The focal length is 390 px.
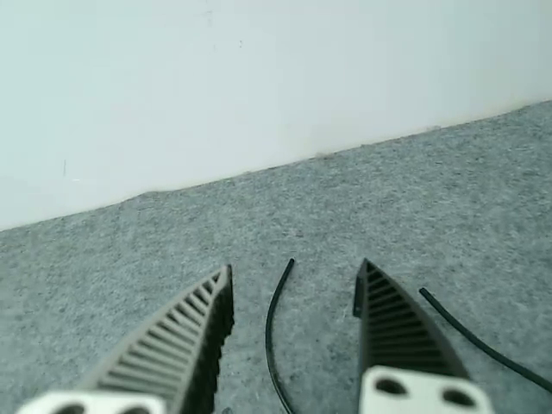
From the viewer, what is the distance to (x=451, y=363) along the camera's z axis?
8.1cm

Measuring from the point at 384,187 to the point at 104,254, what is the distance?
0.860 feet

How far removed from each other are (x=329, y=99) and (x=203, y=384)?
12.97 inches

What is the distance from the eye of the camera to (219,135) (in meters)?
0.382

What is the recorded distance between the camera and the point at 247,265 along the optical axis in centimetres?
31.5

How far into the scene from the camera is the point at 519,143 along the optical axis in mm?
365

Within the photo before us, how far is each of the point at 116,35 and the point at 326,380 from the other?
0.301 metres

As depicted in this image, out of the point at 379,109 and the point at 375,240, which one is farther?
the point at 379,109

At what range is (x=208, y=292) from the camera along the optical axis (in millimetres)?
109

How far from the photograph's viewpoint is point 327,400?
0.226 m

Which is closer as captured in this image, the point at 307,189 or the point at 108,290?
the point at 108,290

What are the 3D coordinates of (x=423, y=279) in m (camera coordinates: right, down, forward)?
(0.105, 0.051, 0.275)

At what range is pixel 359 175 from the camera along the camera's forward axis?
0.374m

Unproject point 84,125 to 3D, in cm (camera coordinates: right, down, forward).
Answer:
(-17.3, -7.5, 35.7)

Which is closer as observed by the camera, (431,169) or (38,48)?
(38,48)

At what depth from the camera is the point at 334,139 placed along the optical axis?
40.3 cm

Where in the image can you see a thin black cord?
(268,345)

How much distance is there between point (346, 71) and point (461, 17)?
0.109 m
